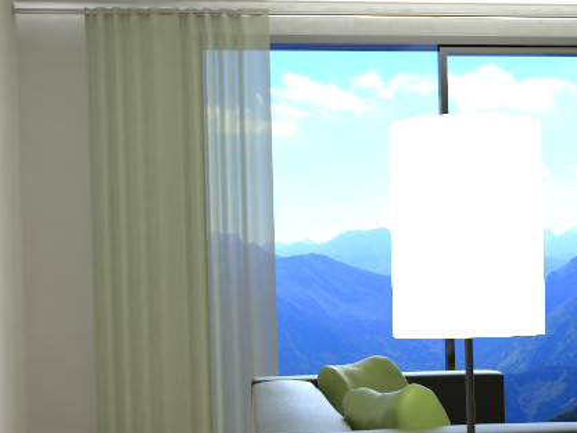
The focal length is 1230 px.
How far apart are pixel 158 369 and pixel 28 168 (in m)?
1.35

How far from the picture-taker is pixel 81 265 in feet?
23.4

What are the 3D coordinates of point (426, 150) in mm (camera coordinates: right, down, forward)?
(246, -118, 2194)

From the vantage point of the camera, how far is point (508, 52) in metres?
7.35

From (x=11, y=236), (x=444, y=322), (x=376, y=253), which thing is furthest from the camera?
(x=376, y=253)

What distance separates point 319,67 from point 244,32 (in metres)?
6.46

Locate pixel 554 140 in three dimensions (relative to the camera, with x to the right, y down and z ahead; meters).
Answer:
(2.90, -0.84, 13.34)

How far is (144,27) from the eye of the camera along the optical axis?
7153mm

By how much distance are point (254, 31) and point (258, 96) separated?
0.37m

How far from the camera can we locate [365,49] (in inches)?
293

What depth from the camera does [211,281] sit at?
7.02m

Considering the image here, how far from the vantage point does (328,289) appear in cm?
1335

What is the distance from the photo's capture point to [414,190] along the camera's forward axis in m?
2.21

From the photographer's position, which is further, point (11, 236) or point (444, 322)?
point (11, 236)

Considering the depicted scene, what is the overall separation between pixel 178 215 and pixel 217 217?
215 mm

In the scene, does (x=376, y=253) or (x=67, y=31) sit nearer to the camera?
(x=67, y=31)

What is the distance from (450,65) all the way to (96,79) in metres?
7.11

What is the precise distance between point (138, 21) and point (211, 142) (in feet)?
2.56

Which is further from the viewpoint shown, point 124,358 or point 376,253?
point 376,253

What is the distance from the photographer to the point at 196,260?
7024 mm

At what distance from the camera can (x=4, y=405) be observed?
6.45m

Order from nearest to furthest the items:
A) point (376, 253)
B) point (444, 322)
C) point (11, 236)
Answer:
point (444, 322) → point (11, 236) → point (376, 253)

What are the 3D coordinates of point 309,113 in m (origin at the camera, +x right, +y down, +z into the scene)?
(0.24, -1.11, 13.48)
